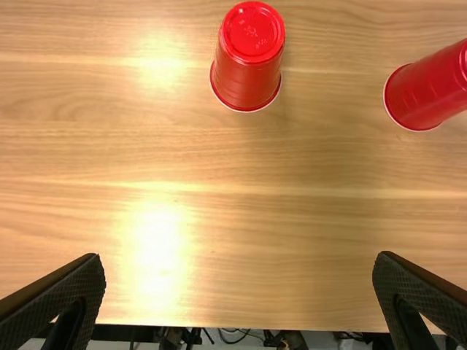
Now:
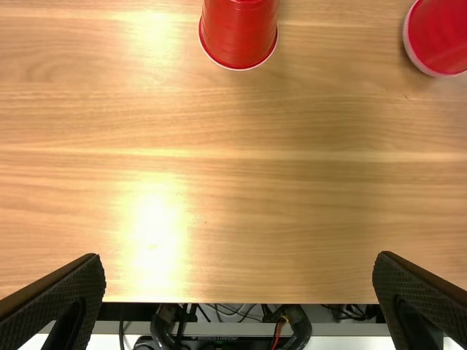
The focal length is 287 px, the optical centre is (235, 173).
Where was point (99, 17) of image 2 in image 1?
[120, 63]
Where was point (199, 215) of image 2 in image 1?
[207, 245]
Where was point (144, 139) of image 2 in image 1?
[157, 174]
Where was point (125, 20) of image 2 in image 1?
[143, 66]
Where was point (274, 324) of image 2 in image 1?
[275, 348]
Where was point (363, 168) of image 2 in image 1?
[359, 203]
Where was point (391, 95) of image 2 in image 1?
[385, 136]
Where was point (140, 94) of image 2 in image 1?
[155, 133]
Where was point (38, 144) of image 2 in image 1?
[61, 177]
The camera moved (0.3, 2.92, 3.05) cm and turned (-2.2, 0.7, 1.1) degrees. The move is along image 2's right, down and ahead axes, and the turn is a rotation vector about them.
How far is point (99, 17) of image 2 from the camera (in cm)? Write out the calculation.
Match in image 1: (120, 63)
Lens distortion: small
Without the rotation = (120, 63) rotated by (2.2, -0.7, -1.1) degrees = (112, 52)
Parallax in y = 52 − 17 = 35 px
Pixels from centre = 52 − 173 = -121 px
Depth = (focal length × move down − pixels from centre × move ahead) / parallax = (287 × 2.92 − (-121) × 3.05) / 35 = (838.04 − (-369.05)) / 35 = 1207.09 / 35 = 34.5 cm
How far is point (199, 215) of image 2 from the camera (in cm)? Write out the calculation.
Match in image 1: (207, 245)
Lens distortion: small
Without the rotation = (207, 245) rotated by (2.2, -0.7, -1.1) degrees = (205, 234)
Parallax in y = 234 − 215 = 19 px
Pixels from centre = 234 − 173 = 61 px
Depth = (focal length × move down − pixels from centre × move ahead) / parallax = (287 × 2.92 − 61 × 3.05) / 19 = (838.04 − 186.05) / 19 = 651.99 / 19 = 34.3 cm
